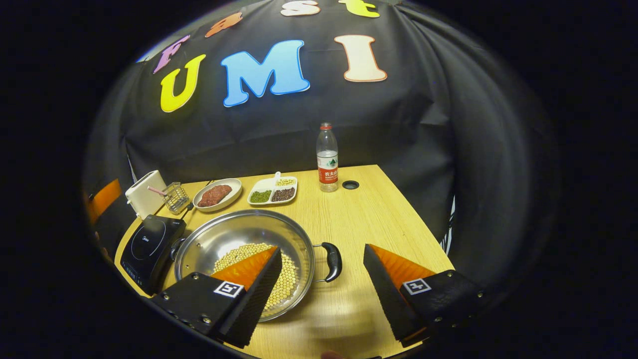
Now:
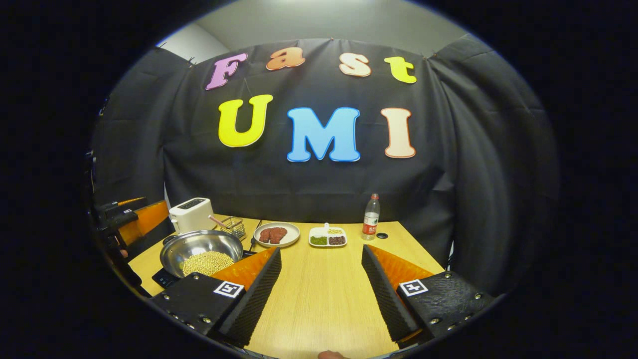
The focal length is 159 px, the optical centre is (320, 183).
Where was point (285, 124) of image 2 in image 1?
[220, 73]
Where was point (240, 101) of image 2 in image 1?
[178, 70]
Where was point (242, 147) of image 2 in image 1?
[180, 108]
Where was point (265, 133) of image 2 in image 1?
[200, 88]
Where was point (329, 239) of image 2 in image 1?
[273, 194]
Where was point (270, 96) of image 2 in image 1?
[203, 55]
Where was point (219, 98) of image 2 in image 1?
[163, 76]
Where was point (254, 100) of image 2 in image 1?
[189, 64]
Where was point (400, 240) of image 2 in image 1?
[378, 190]
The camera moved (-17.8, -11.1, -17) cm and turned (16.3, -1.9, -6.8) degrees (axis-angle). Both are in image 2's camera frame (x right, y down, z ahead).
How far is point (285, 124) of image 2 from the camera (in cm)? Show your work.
Match in image 1: (220, 73)
Lens distortion: too large to triangulate
Estimated depth ≈ 73.3 cm
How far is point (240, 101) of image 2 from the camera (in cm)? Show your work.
Match in image 1: (178, 70)
Lens distortion: too large to triangulate
Estimated depth ≈ 69.7 cm
